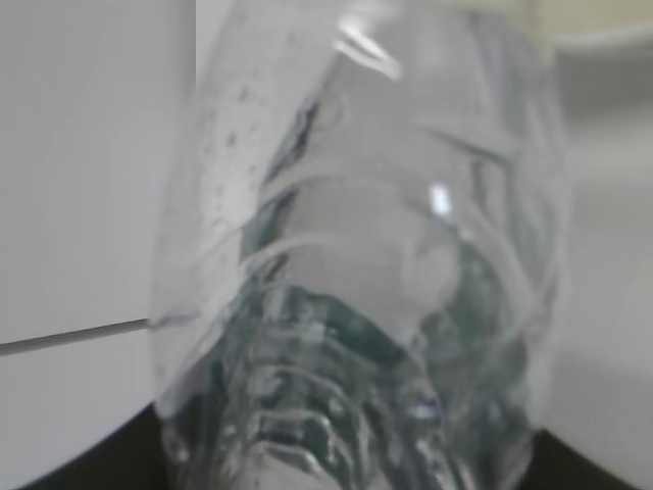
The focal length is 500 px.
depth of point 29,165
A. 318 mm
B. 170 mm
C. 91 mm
A
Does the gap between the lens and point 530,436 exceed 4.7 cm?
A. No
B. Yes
B
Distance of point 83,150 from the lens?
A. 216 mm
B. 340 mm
B
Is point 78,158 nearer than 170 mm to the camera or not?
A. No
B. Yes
A
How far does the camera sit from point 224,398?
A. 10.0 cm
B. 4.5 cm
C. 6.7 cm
A
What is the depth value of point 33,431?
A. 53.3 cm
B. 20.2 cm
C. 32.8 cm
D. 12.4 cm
C
